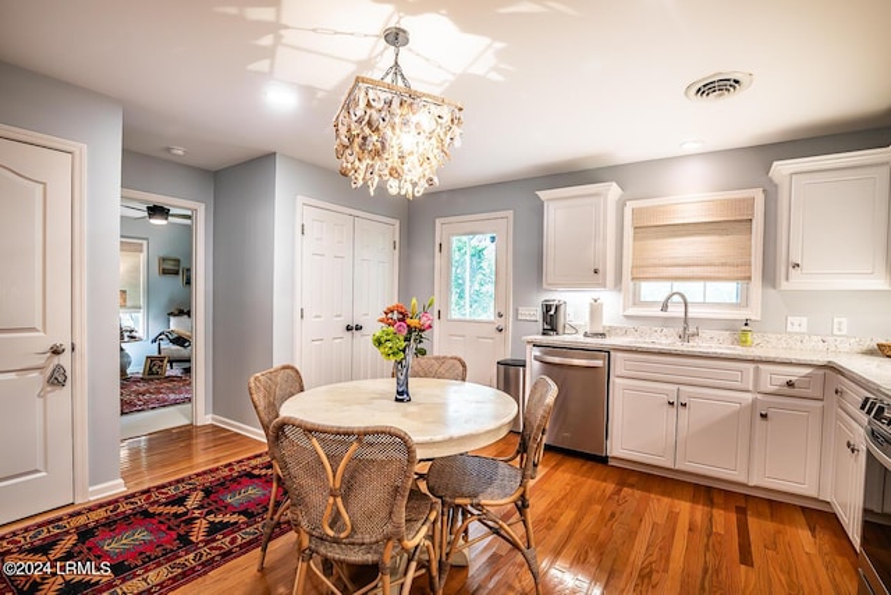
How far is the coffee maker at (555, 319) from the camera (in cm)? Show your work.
Opposite edges: (553, 298), (553, 334)
Real span: about 32.2 cm
Span in pixels = 334 - 298 = 36 px
Focal length: about 420 px
Distance = focal length * real span / span in pixels = 420 * 32.2 / 36 = 375.7 cm
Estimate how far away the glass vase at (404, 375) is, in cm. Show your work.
Opposite edges: (407, 348), (405, 402)
Real span: about 25.4 cm
Span in pixels = sqrt((407 - 405)^2 + (402 - 348)^2) = 54 px
Distance = focal length * real span / span in pixels = 420 * 25.4 / 54 = 197.6 cm
